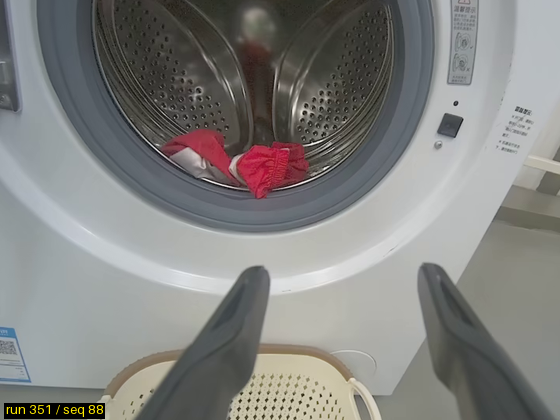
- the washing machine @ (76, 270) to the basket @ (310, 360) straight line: 29.2 centimeters
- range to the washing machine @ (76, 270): 42.5 centimeters
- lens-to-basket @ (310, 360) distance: 50.1 centimeters
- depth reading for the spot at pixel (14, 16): 30.3 centimeters
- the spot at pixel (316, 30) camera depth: 59.4 centimeters
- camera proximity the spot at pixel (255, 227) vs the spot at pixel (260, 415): the spot at pixel (255, 227)
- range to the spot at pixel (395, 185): 39.8 centimeters
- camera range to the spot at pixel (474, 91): 34.2 centimeters
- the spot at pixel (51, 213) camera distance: 39.5 centimeters
